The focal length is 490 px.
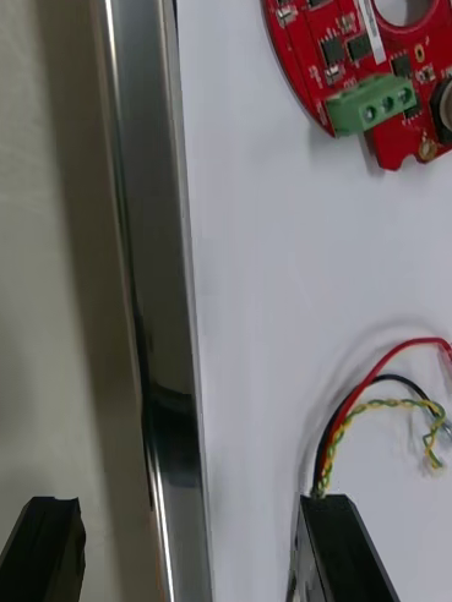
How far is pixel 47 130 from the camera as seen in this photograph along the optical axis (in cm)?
10.2

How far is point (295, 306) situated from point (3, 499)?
95 mm

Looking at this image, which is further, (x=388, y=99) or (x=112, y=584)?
(x=112, y=584)

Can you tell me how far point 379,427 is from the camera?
0.177 m

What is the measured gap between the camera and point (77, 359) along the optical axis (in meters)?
0.120

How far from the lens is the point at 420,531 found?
207mm

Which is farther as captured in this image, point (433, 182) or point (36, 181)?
point (433, 182)

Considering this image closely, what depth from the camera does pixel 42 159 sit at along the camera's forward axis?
10.3 centimetres

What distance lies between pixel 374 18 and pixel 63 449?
0.135 m

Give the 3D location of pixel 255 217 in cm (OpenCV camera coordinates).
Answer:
(0.8, -2.3, 13.1)

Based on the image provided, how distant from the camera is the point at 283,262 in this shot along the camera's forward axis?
13.9 centimetres

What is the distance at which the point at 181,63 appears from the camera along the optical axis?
0.111 metres

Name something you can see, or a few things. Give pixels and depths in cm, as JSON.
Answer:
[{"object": "circuit board", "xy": [387, 18], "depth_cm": 12.5}]

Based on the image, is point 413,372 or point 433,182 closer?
point 433,182

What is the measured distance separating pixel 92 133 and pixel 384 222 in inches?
3.63

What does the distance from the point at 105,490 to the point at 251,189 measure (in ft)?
0.300

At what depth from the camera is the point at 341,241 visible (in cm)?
14.6

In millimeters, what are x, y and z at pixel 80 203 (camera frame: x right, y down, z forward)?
(-34, -23, 109)
